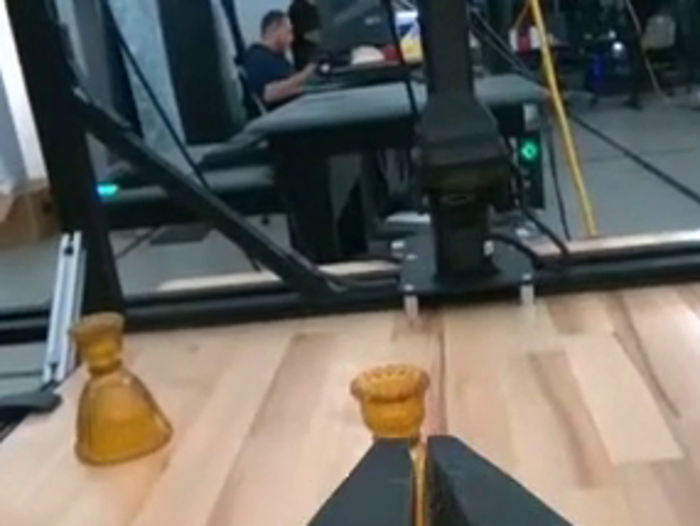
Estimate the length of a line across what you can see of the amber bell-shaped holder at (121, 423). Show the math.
Physical span ≈ 9.9 cm
Edges: (120, 315), (123, 460)
Span in pixels = √((123 - 120)² + (460 - 315)²) = 145 px
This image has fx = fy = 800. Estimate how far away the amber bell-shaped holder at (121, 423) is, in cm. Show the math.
Depth = focal length · physical span / span in pixels = 800 · 9.9 / 145 = 54.6 cm
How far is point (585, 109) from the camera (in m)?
5.575
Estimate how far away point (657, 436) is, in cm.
48.0
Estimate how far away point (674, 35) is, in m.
5.333
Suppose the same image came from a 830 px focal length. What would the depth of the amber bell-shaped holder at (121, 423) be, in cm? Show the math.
Depth = focal length · physical span / span in pixels = 830 · 9.9 / 145 = 56.7 cm
